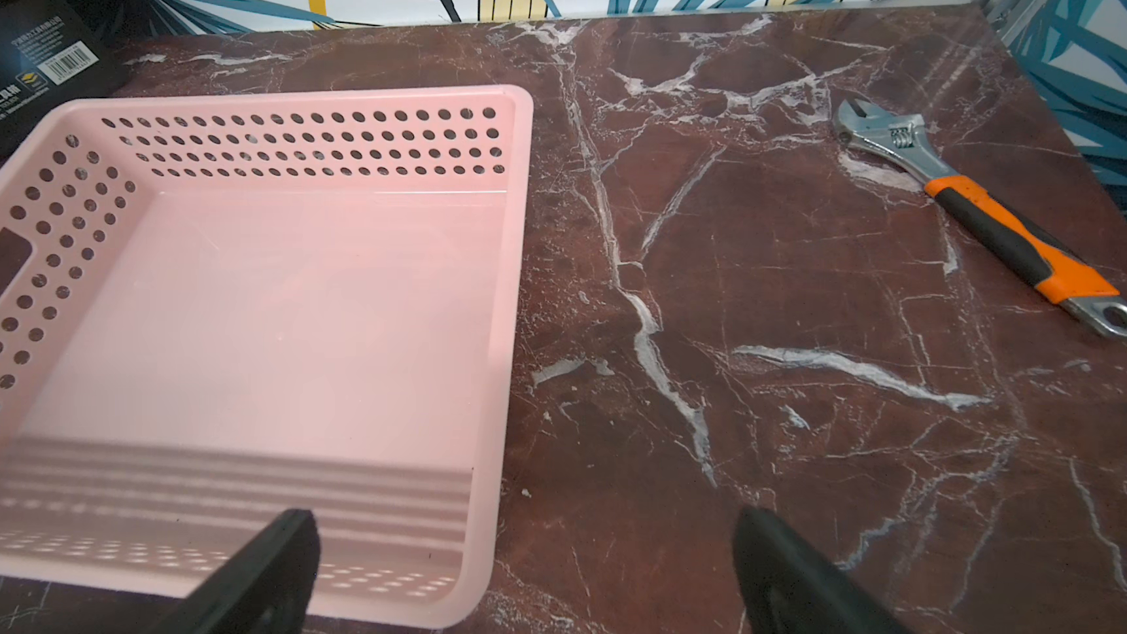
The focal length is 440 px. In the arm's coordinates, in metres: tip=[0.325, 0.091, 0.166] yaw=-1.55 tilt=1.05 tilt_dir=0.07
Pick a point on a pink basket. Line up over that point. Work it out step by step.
Pink basket: at (213, 305)
Going straight down, the gripper lands at: (550, 566)
Gap right in the image ≈ -0.236 m
Gap up in the image ≈ 0.147 m
Image right, in the arm's axes = (cos(yaw), sin(yaw)) = (cos(-1.55), sin(-1.55)) = (0.021, -1.000)
Image up, in the arm's axes = (-sin(yaw), cos(yaw)) = (1.000, 0.021)
Move = gap right × image right + gap up × image up = -0.236 × (0.021, -1.000) + 0.147 × (1.000, 0.021) = (0.142, 0.239) m
Goal = tip + move = (0.325, 0.091) + (0.142, 0.239) = (0.467, 0.330) m
Distance to move = √(0.142² + 0.239²) = 0.278 m
Lined up to begin with (within 0.02 m)? 0.278 ≥ 0.02, so no
